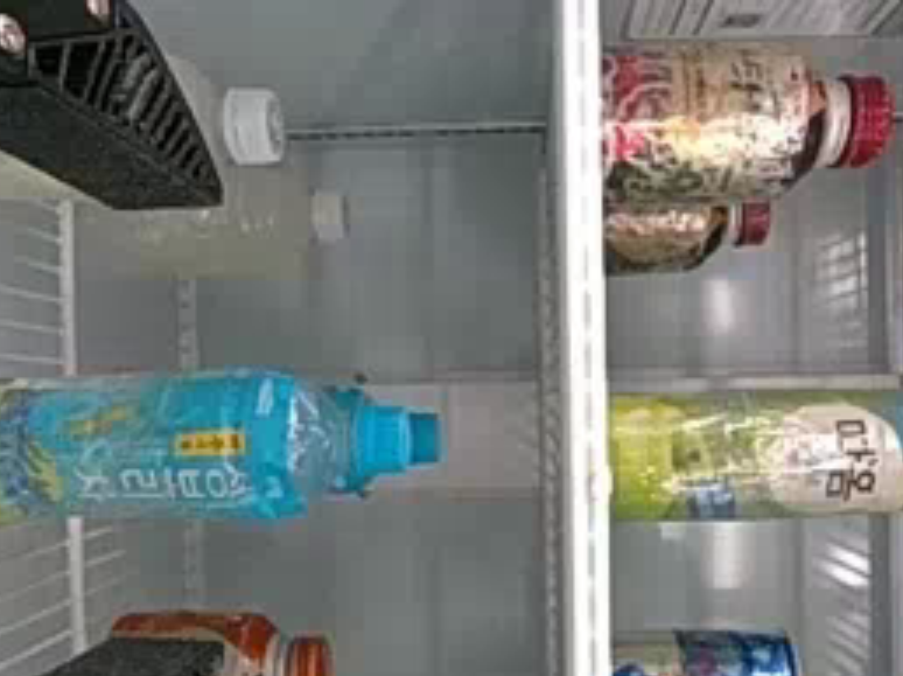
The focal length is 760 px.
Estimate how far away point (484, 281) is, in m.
0.603
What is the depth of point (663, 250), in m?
0.463
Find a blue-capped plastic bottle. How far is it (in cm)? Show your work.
Pixel: (225, 446)
Endpoints: (172, 377), (174, 513)
Span in the image = √((174 − 172)² + (513 − 377)²) = 136 px
Physical span ≈ 5.8 cm
Distance = focal length × physical span / span in the image = 760 × 5.8 / 136 = 32.4 cm
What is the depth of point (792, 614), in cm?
61.0
